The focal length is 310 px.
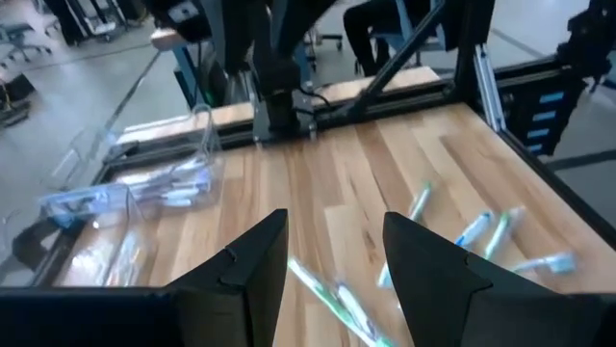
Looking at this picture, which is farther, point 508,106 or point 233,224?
point 508,106

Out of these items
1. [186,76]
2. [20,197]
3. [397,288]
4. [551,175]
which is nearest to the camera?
[397,288]

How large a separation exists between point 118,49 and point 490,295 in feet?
18.289

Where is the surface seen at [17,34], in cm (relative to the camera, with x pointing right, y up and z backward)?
(-434.7, 210.8, -460.1)

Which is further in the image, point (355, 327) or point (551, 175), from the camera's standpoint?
point (551, 175)

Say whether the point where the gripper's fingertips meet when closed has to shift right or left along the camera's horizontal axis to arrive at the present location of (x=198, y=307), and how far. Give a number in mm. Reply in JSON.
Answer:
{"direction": "left", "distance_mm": 24}

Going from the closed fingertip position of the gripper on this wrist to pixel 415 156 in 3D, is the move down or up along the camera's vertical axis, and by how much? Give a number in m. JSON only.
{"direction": "up", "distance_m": 0.052}

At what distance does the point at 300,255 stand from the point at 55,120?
3.659 metres

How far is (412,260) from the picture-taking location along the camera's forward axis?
0.272 ft

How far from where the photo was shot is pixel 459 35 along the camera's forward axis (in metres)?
0.547

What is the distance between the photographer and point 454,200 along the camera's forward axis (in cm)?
44.1

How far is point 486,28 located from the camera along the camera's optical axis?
524 mm

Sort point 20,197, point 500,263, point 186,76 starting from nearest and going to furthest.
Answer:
point 500,263
point 186,76
point 20,197

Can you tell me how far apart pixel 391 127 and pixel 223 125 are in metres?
0.351

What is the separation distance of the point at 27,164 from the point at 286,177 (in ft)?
9.755

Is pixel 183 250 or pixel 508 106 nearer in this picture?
pixel 183 250

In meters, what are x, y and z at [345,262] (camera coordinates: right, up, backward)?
(0.044, -0.110, -0.395)

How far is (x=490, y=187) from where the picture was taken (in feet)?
1.463

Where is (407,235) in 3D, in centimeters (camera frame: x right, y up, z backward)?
(2.7, -1.6, -8.5)

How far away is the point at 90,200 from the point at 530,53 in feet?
9.760

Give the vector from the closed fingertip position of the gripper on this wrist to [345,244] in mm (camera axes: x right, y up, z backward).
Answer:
(37, -72, -307)

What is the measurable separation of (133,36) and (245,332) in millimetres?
6001

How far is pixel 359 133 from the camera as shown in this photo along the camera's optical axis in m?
0.598

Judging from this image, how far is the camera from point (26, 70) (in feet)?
14.176

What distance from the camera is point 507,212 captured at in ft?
1.339

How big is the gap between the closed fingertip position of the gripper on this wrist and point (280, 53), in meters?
0.117

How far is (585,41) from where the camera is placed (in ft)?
1.882
